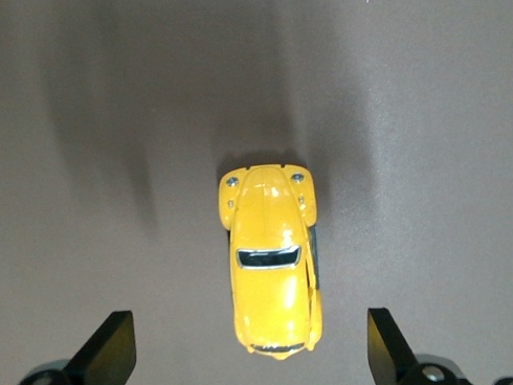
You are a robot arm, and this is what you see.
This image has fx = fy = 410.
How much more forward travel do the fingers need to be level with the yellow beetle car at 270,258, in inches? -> 0.4 inches
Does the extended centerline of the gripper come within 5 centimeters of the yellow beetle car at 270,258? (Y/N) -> Y
